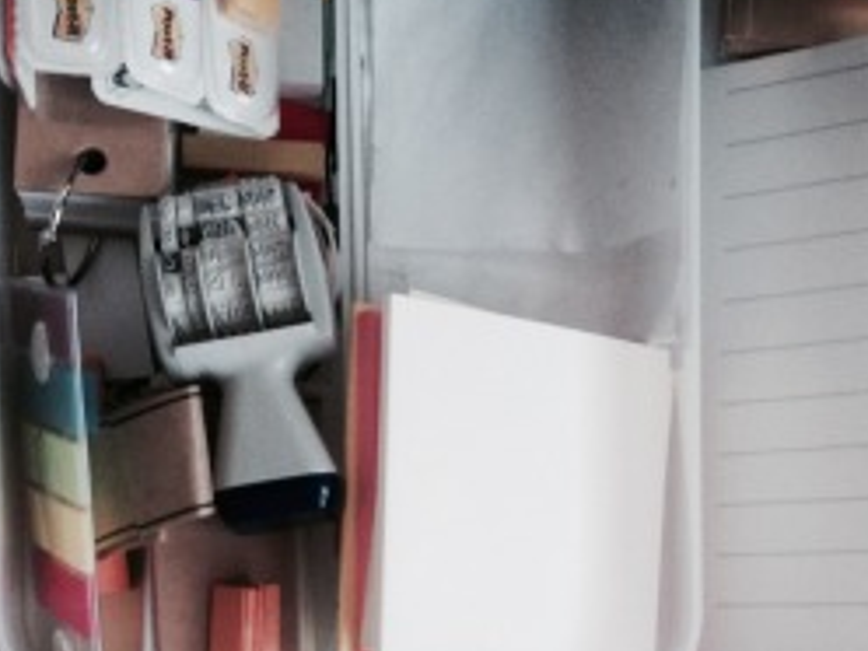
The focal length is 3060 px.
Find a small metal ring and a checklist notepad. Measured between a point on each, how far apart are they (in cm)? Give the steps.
Small metal ring: pixel (54, 225), depth ≈ 64.3 cm
Checklist notepad: pixel (845, 460), depth ≈ 65.9 cm
Difference across the image ≈ 17.4 cm
Depth difference = 65.9 - 64.3 = 1.6 cm
Straight-line distance = sqrt(difference across the image^2 + depth difference^2) = sqrt(17.4^2 + 1.6^2) = 17.5 cm
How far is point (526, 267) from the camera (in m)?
0.666
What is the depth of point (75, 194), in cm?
64.3
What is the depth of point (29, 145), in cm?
62.9
